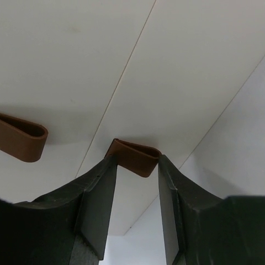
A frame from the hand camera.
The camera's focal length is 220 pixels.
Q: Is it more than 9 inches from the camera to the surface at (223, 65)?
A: no
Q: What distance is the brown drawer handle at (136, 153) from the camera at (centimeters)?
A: It's roughly 14.8 centimeters from the lens.
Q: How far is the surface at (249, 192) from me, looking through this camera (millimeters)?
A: The depth is 114 millimeters.
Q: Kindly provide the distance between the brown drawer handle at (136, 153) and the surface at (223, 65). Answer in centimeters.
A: It's about 7.8 centimeters.
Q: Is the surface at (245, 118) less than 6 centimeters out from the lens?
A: no
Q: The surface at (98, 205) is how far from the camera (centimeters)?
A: Its depth is about 9.7 centimeters.
